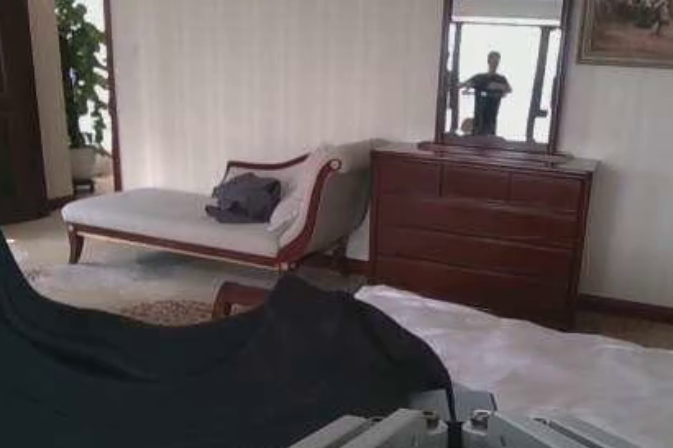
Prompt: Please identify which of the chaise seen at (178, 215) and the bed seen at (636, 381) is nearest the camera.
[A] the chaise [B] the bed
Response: B

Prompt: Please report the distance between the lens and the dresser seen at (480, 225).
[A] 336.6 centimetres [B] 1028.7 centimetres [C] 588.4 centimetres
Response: A

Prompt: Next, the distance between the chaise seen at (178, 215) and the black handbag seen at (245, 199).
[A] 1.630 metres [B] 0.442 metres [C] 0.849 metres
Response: B

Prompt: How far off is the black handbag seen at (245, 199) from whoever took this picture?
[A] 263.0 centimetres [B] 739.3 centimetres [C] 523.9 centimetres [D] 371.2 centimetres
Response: D

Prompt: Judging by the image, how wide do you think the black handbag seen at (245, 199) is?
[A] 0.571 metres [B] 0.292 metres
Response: B

